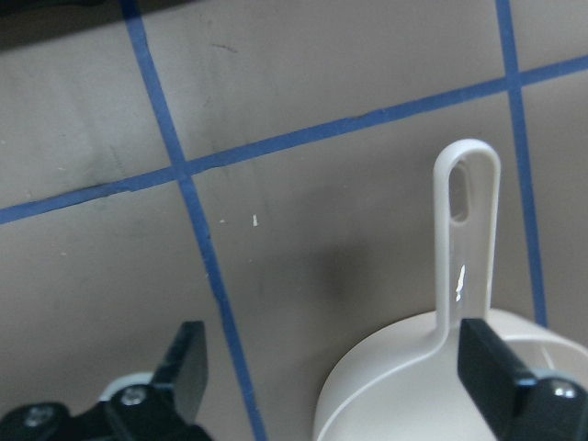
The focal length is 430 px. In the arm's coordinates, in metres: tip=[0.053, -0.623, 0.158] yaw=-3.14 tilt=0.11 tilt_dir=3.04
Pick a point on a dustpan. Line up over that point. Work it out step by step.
Dustpan: pixel (395, 390)
Where the gripper would land: (298, 227)
Offset right in the image ≈ 0.074 m
Offset up in the image ≈ -0.134 m
Image right, in the arm's axes = (cos(yaw), sin(yaw)) = (cos(-3.14), sin(-3.14)) = (-1.000, -0.002)
Image up, in the arm's axes = (-sin(yaw), cos(yaw)) = (0.002, -1.000)
Move = offset right × image right + offset up × image up = 0.074 × (-1.000, -0.002) + (-0.134) × (0.002, -1.000) = (-0.074, 0.134) m
New position = tip + move = (0.053, -0.623) + (-0.074, 0.134) = (-0.021, -0.489) m
Length of the move = √((-0.074)² + 0.134²) = 0.153 m
Lined up before moving (within 0.02 m)? 0.153 ≥ 0.02, so no
